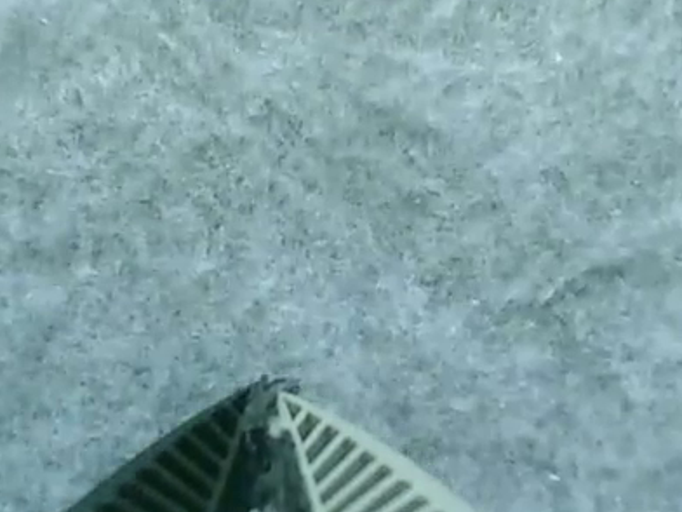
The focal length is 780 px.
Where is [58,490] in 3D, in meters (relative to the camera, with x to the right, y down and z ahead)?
(-0.048, 0.040, 0.131)

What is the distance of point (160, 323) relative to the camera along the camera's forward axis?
13.5cm

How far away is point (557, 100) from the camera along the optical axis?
0.458 ft

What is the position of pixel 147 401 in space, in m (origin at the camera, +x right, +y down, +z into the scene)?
(-0.033, 0.025, 0.133)

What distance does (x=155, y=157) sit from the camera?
13.8 centimetres

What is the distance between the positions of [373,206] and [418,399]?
34 millimetres

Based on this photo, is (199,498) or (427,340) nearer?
(199,498)

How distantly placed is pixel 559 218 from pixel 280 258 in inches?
1.91

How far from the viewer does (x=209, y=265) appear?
0.445 ft

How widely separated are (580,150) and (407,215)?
3.2 cm

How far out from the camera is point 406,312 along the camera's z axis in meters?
0.14

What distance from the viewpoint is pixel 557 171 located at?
138 millimetres

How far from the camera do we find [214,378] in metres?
0.13

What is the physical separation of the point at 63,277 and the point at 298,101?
51mm

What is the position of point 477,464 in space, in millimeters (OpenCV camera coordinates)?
(23, 35, 132)

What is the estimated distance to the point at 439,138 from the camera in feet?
0.46

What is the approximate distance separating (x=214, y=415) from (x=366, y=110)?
0.06m

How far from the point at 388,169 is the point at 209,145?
3.2 cm

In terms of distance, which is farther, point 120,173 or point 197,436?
point 120,173

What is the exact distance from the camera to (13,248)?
13.6 cm

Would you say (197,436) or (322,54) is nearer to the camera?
(197,436)
